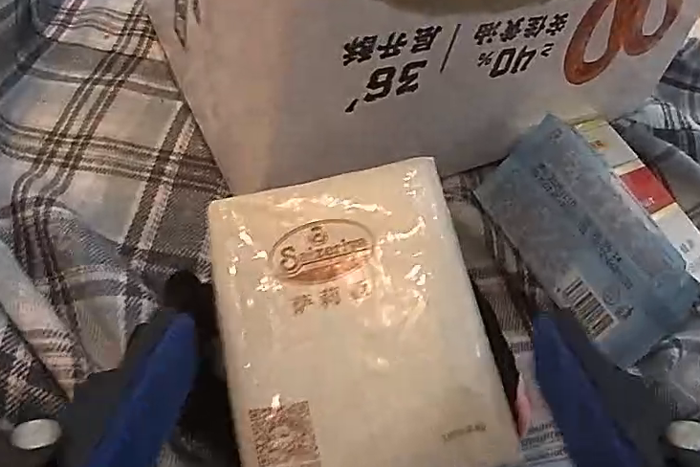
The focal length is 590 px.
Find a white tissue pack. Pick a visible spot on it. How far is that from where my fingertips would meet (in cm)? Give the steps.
Where the fingertips would meet: at (362, 314), depth ≈ 13.1 cm
White tissue pack: at (361, 372), depth ≈ 11.3 cm
Forward = object depth − fingertip depth = 11.3 − 13.1 = -1.8 cm
Right of the fingertips ≈ 0.0 cm
Down from the fingertips ≈ 0.8 cm
Total distance = √(forward² + right² + down²) = √((-1.8)² + 0.0² + 0.8²) = 2.0 cm
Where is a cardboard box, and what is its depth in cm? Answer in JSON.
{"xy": [314, 82], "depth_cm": 14.7}
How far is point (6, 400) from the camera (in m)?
0.12
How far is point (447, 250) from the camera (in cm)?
12.8
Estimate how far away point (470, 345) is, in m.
0.12
